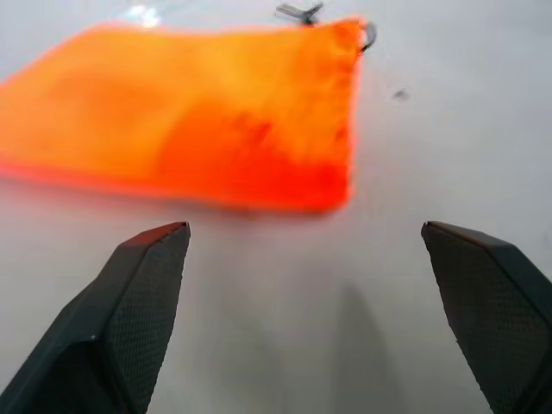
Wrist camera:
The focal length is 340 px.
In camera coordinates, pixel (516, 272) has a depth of 65 mm.
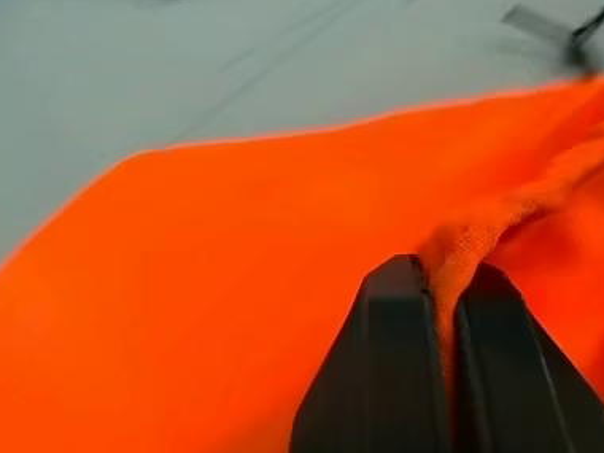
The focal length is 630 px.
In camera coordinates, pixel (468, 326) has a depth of 70 mm.
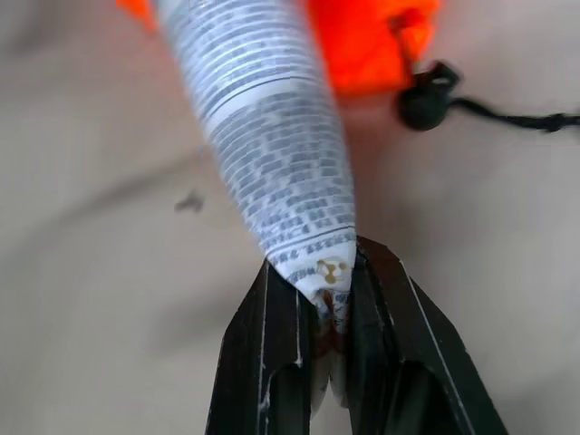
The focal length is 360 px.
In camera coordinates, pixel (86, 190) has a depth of 117 mm.
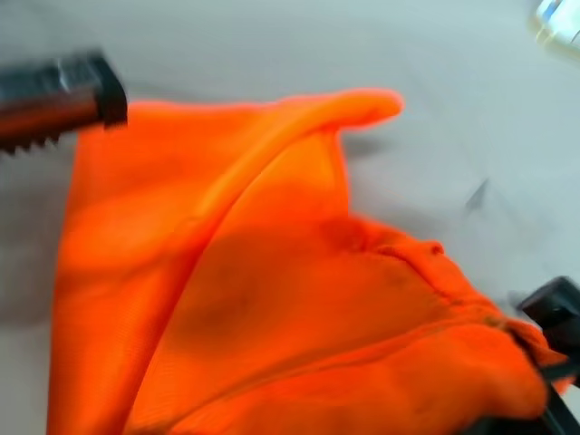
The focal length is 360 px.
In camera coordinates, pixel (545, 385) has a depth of 71 mm.
